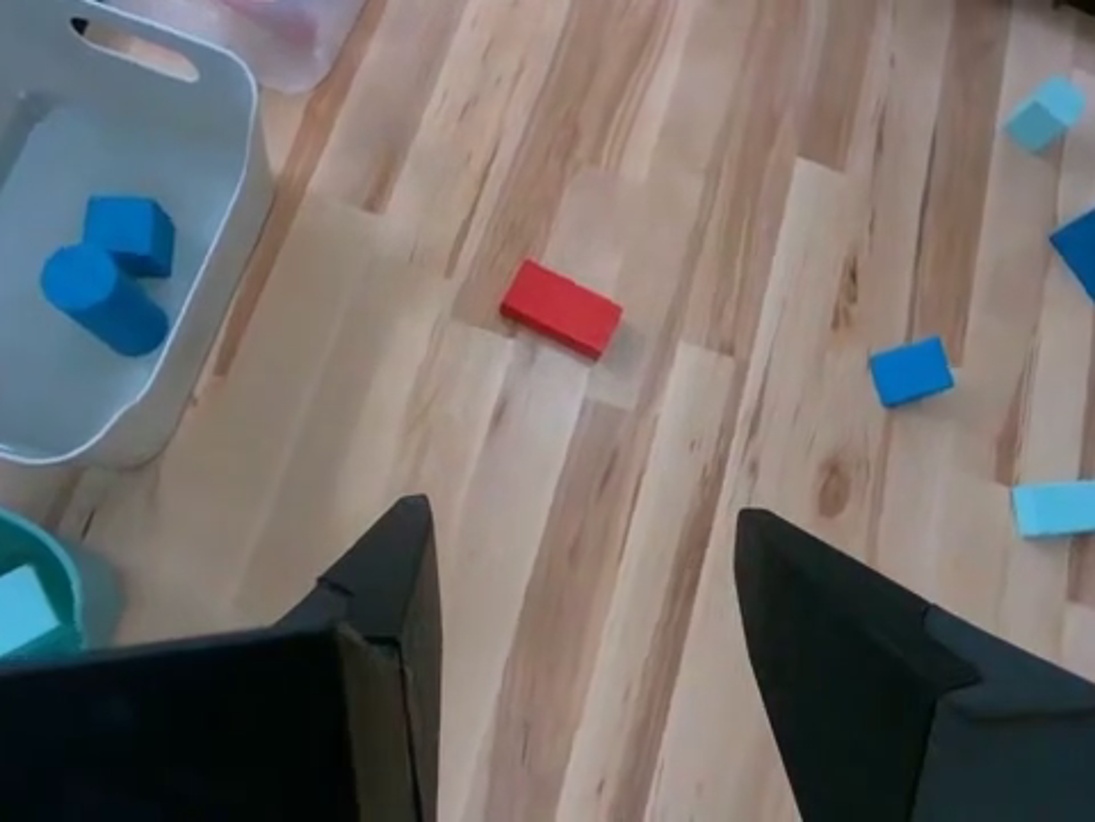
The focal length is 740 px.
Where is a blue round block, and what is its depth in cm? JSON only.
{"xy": [90, 288], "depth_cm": 30.9}
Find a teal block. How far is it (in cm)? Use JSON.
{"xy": [1064, 510], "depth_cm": 42.7}
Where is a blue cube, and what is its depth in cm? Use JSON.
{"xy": [126, 224], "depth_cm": 34.8}
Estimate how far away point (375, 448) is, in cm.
37.7
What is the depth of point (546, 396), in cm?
40.0
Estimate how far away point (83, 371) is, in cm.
35.7
